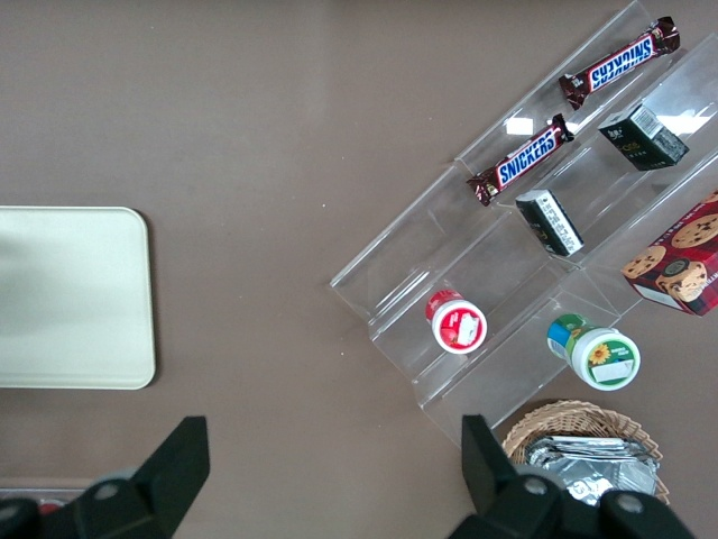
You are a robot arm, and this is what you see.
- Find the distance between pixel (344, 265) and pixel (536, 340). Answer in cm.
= 26.5
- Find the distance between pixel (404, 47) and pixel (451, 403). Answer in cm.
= 45.4
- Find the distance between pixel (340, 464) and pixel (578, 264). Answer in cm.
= 42.9
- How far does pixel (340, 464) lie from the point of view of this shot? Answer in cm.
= 65.4
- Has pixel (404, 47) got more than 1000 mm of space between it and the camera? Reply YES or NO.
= NO
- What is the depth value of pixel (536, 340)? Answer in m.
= 0.557
